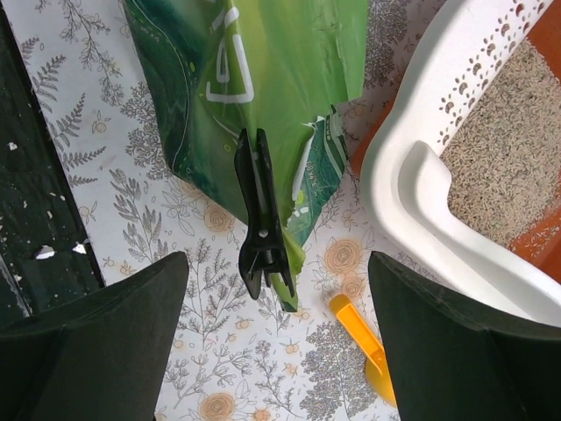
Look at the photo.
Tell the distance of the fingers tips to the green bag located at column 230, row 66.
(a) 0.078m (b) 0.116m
(a)
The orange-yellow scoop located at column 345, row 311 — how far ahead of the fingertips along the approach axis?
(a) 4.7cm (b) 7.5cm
(b)
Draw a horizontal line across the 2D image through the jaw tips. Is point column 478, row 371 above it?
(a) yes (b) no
(b)
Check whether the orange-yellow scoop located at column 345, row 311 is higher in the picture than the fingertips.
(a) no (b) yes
(a)
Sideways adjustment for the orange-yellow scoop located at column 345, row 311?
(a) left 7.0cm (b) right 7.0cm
(b)
